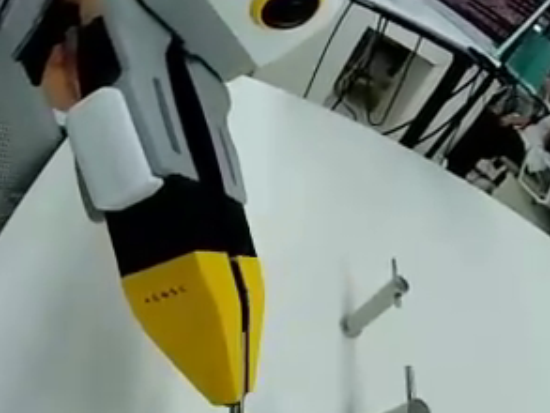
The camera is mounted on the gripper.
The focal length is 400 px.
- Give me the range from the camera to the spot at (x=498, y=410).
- about 29.8 centimeters
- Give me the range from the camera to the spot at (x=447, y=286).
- about 38.1 centimeters
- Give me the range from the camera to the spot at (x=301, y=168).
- about 40.3 centimeters
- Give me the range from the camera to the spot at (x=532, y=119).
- about 194.6 centimeters
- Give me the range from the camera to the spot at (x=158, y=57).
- about 11.8 centimeters
